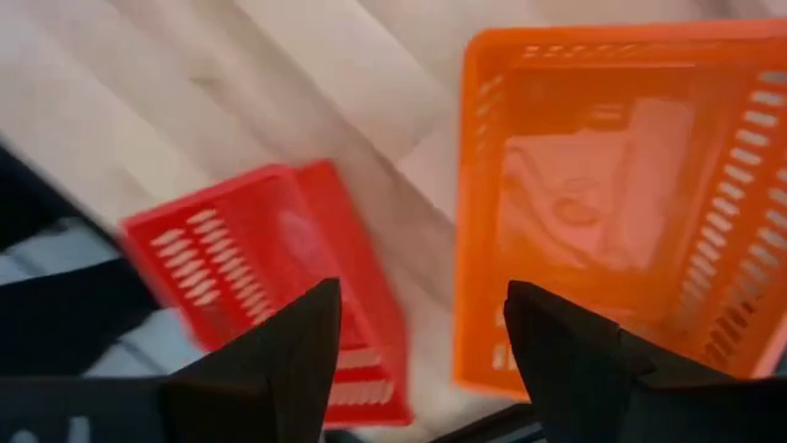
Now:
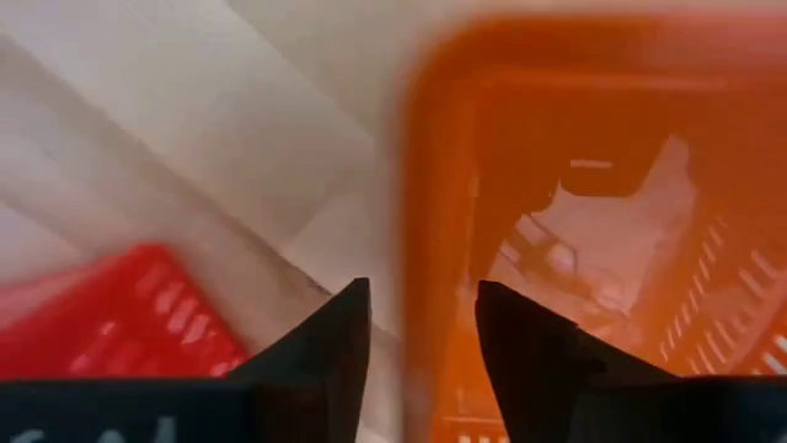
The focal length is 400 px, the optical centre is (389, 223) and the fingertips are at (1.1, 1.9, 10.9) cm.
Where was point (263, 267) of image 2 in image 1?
[386, 177]
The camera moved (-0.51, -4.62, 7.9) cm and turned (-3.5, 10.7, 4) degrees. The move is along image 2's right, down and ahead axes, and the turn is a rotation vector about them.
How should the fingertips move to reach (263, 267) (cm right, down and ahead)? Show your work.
Same point in image 1: (386, 177)
Lens distortion: small
Without the rotation = (386, 177) rotated by (3.5, -10.7, -4) degrees = (306, 154)
Parallax in y = 154 − 267 = -113 px
Pixels from centre = 154 − 223 = -69 px
Depth = (focal length × move down − pixels from centre × move ahead) ÷ parallax = (400 × (-4.62) − (-69) × 7.9) ÷ (-113) = (-1848 − (-545.1)) ÷ (-113) = -1302.9 ÷ (-113) = 11.5 cm
Right of the camera = (x − centre x) × depth ÷ focal length = (263 − 389) × 11.5 ÷ 400 = -3.6 cm
Down from the camera = (y − centre y) × depth ÷ focal length = (267 − 223) × 11.5 ÷ 400 = 1.3 cm
From the fingertips = (right, down, depth) − fingertips = (-3.6, 1.3, 11.5) − (1.1, 1.9, 10.9) = (-4.7, -0.6, 0.6) cm
Between the fingers? maybe
